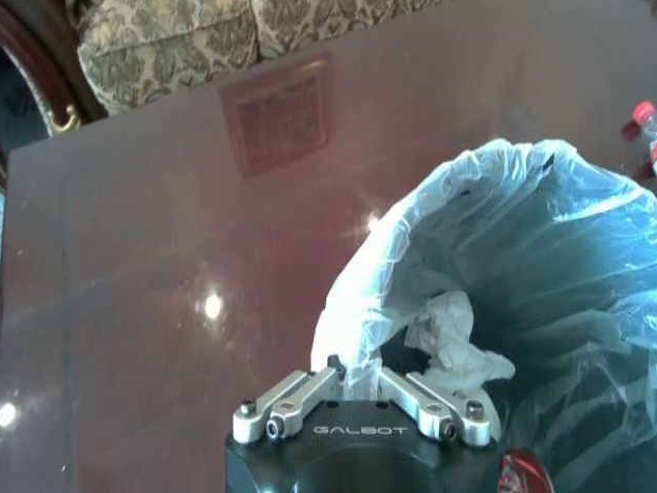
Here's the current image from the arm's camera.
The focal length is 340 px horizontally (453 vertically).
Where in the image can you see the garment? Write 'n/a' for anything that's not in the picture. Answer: n/a
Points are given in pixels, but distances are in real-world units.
How far off is point (53, 211) from point (145, 387)? Round it. Answer: 35 cm
Work out how much farther point (161, 277) lies from the camera than the red can at (520, 474) does. Round it. Write 'n/a' for anything that's not in the picture. Answer: 29 cm
